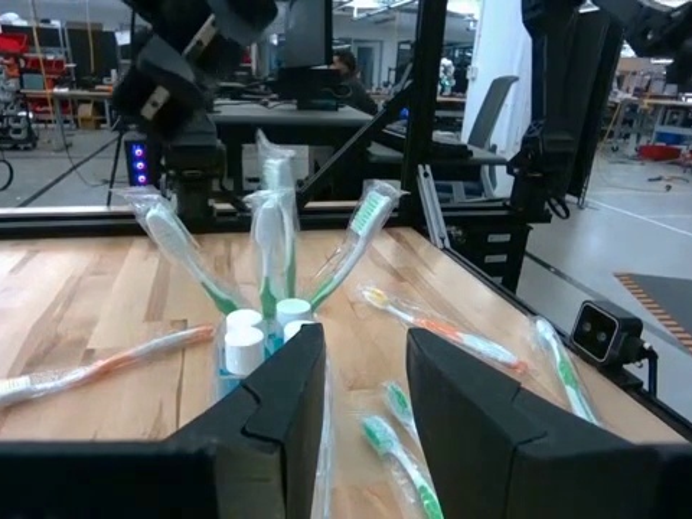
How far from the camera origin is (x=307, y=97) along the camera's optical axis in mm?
1273

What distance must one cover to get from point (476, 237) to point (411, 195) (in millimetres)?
143

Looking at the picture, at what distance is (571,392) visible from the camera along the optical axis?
395 millimetres

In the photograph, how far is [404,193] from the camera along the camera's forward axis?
80.8 cm

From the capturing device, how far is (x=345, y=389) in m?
0.393

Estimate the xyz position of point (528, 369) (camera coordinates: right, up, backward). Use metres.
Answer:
(0.166, -0.101, -0.432)

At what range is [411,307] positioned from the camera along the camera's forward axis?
0.538 meters

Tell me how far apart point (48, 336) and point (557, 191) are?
82.3cm

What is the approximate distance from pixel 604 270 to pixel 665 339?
70.7 centimetres

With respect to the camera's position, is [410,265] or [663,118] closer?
[410,265]

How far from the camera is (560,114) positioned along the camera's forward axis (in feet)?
2.629

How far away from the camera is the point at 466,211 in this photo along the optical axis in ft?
2.743

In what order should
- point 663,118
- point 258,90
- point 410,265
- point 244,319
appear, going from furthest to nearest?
point 663,118
point 258,90
point 410,265
point 244,319

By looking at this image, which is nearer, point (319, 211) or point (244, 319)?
point (244, 319)

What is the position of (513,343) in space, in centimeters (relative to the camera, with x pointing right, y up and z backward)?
(16.8, -8.5, -47.7)

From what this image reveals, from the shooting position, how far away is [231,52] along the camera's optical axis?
0.371 metres

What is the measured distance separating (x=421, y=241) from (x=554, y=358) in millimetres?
328

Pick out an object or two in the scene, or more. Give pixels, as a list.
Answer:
- holder [267,335]
